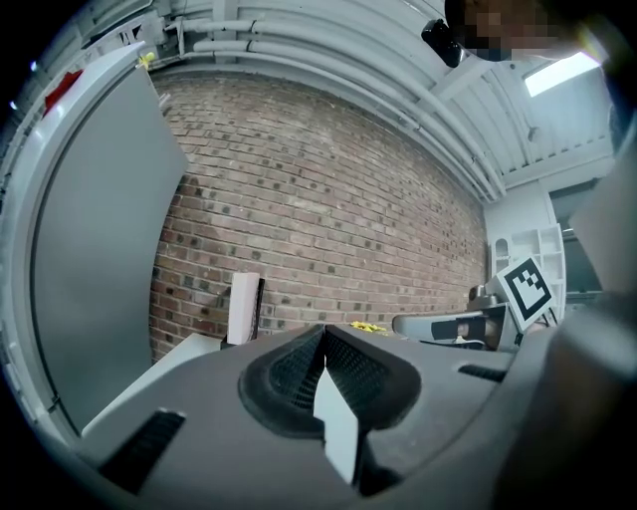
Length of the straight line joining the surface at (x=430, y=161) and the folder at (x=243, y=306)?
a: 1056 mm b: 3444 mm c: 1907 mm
c

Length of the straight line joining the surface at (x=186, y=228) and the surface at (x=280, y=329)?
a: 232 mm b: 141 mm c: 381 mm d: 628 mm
d

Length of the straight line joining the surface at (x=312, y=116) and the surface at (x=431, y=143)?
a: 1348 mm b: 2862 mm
a

